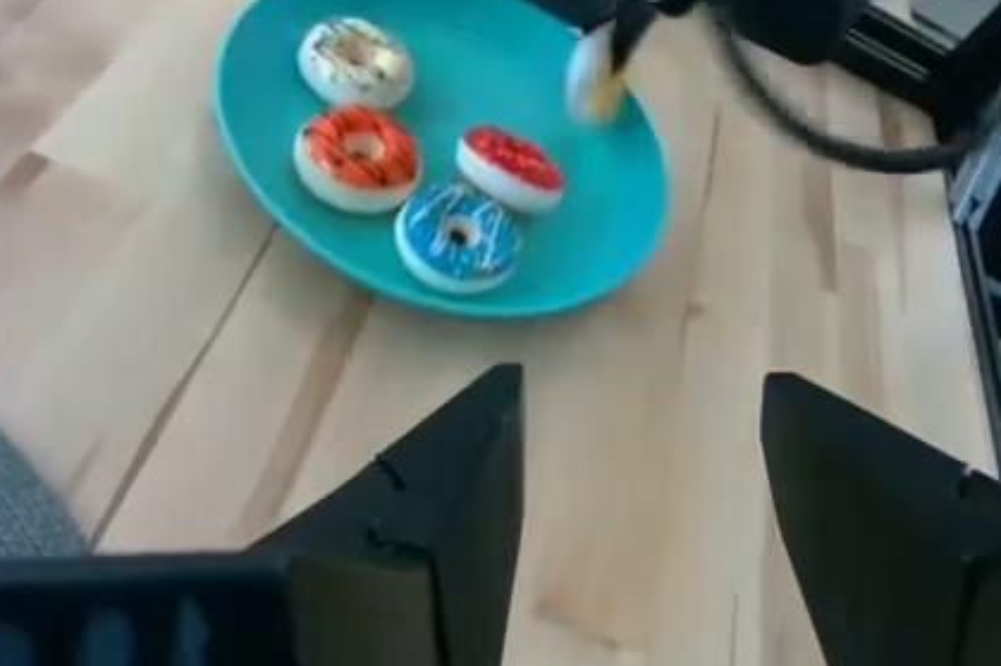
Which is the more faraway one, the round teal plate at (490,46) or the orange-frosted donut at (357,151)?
round teal plate
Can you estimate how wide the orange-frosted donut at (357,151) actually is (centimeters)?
4.7
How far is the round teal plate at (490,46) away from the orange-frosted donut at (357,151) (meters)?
0.131
